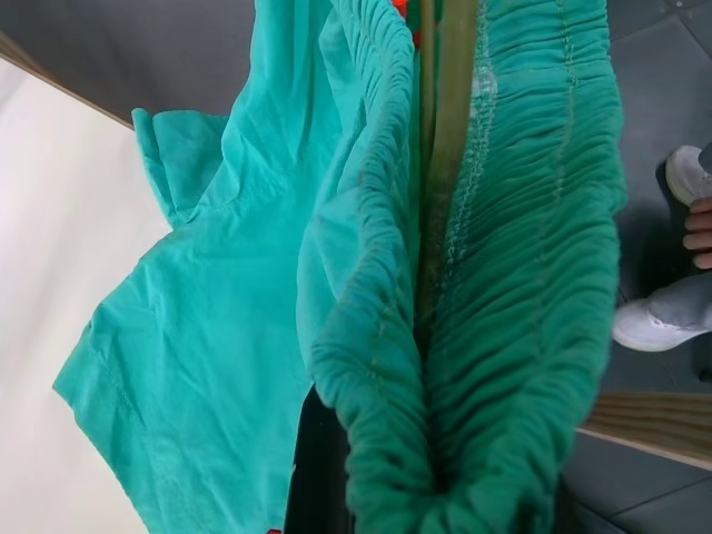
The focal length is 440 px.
depth reading for point <186, 425>	218 millimeters
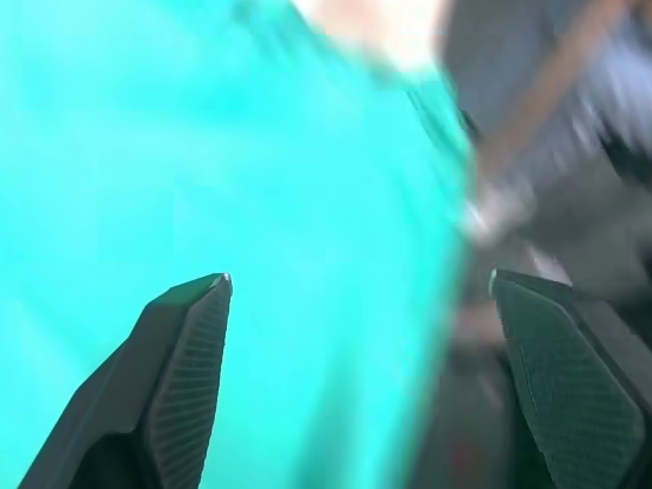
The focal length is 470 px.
depth reading for point <347, 115>	252 millimeters
